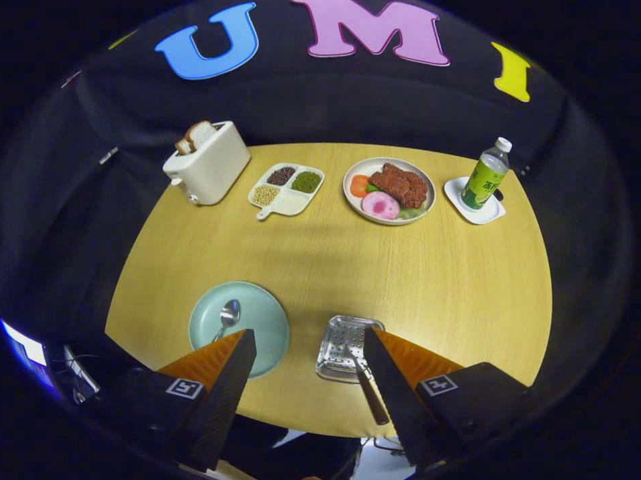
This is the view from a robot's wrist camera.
In terms of distance to the camera, between the point at (337, 405) and the round light-wood table at (414, 281) the larger belongs to the round light-wood table at (414, 281).
In terms of distance to the camera, between the white divided tray at (287, 188) and the silver metal spoon at (228, 317) the larger belongs to the white divided tray.
In terms of distance to the camera, between the pale green round plate at (265, 314) and the cream toaster at (208, 170) the larger belongs to the cream toaster.
